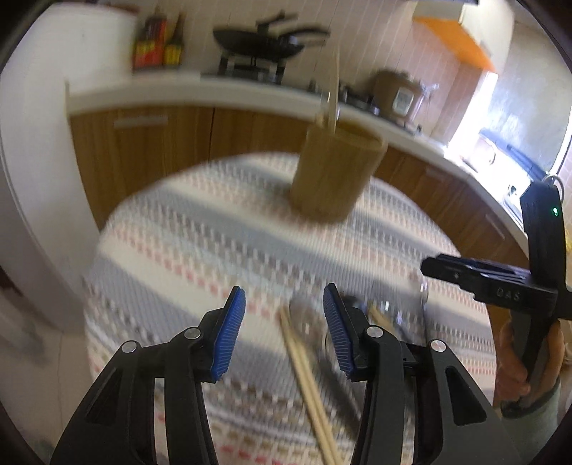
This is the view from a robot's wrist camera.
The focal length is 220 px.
Q1. Find the distance between the surface at (299, 100) and the camera.
A1. 43.3 centimetres from the camera.

Q2. Find the distance between the surface at (274, 411) and the camera.
A2. 12.9 centimetres from the camera.

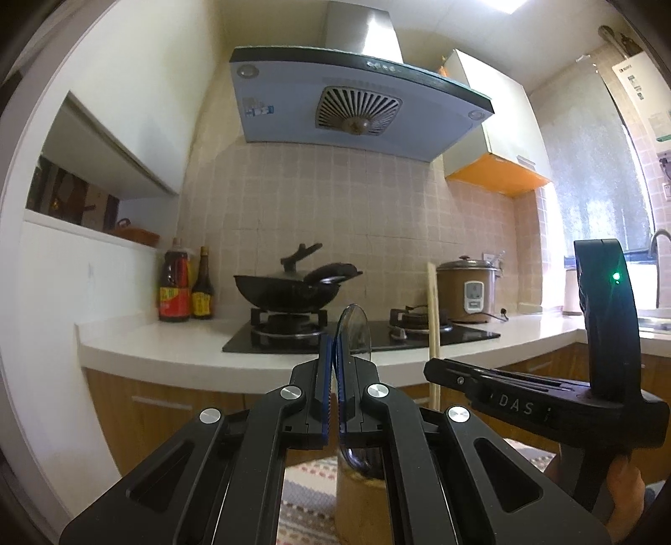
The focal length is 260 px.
Q3. Find the distance between the surface at (473, 92) and the camera.
A3. 64.7 centimetres from the camera.

Q4. Find the distance between the surface at (178, 334) and the camera.
A4. 59.3 centimetres from the camera.

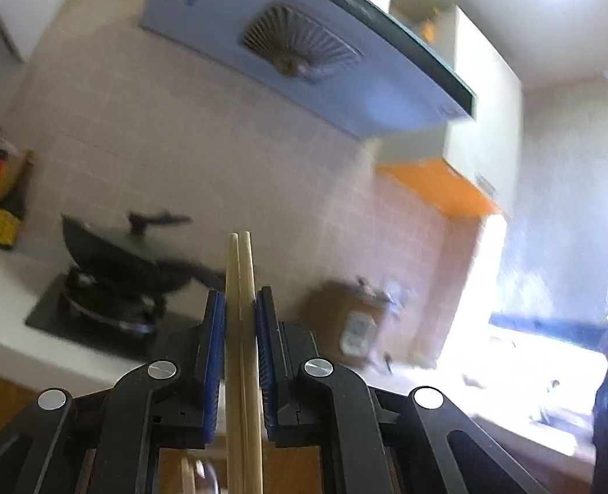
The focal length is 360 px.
Q5. Find the distance between the surface at (143, 383) and the camera.
A5. 7.2 centimetres from the camera.

Q6. Find the distance between the surface at (398, 288) and the camera.
A6. 148.0 centimetres from the camera.

